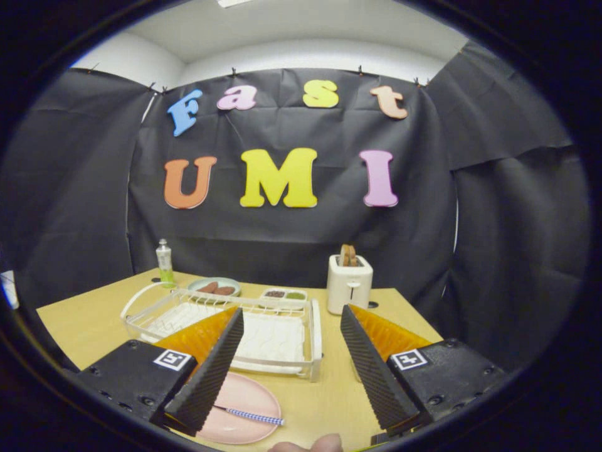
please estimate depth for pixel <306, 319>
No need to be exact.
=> 0.49m
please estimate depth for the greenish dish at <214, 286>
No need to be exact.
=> 0.68m
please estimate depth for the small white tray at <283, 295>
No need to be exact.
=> 0.67m
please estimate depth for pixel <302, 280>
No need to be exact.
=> 0.87m
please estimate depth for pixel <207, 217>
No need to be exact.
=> 0.89m
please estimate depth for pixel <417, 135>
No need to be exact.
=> 0.82m
